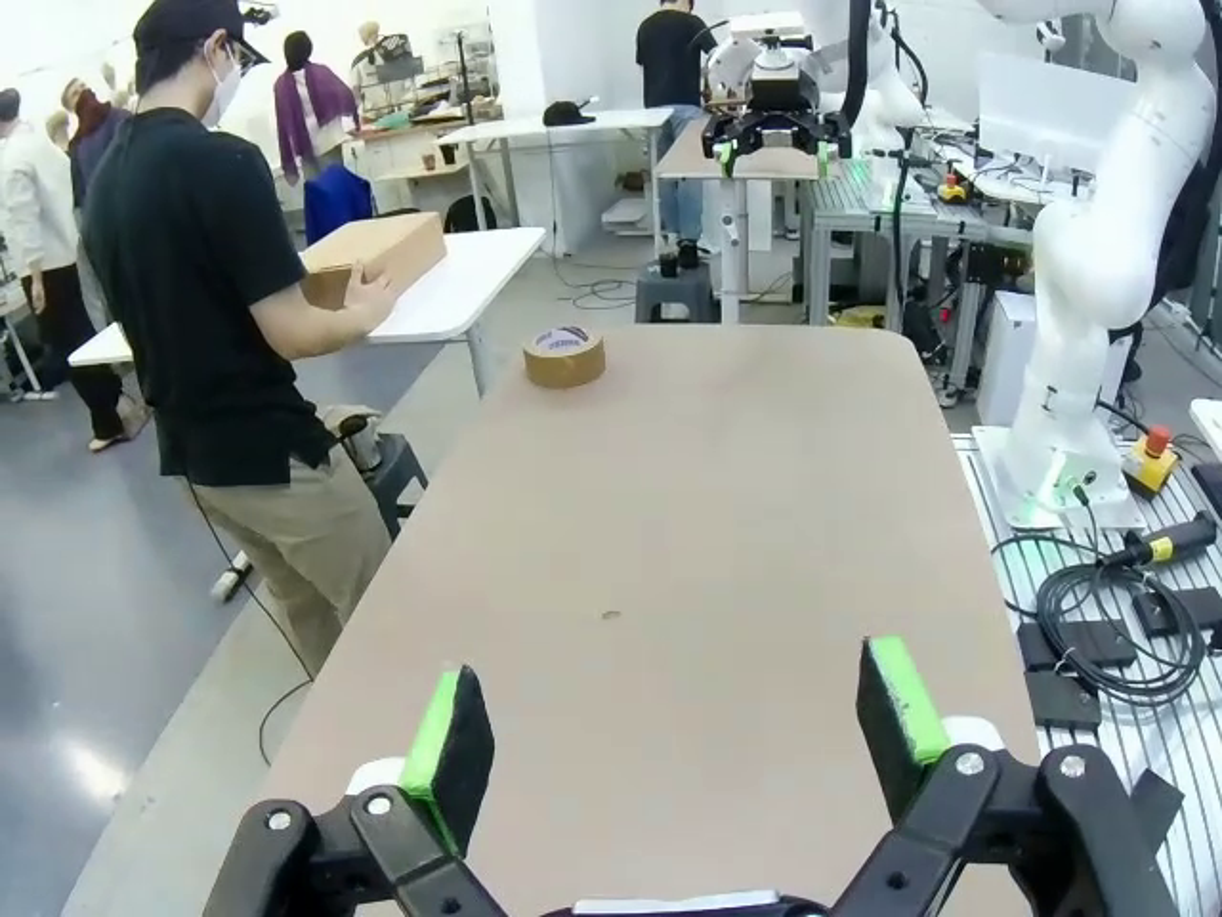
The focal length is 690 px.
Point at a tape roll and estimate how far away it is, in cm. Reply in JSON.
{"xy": [564, 356], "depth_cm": 90.6}
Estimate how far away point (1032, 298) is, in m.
2.02
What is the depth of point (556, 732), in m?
0.50
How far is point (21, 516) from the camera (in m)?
2.36
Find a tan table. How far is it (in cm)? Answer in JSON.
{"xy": [726, 537], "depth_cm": 66.0}
